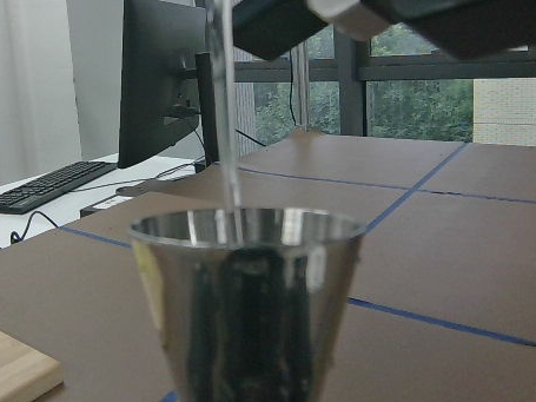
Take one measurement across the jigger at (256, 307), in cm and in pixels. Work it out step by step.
Actual span ~ 7.4 cm
Edges: (150, 307), (344, 307)
Apparent span = 344 - 150 = 194 px
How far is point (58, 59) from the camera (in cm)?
247.5
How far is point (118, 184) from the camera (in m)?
1.452
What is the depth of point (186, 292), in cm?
18.8
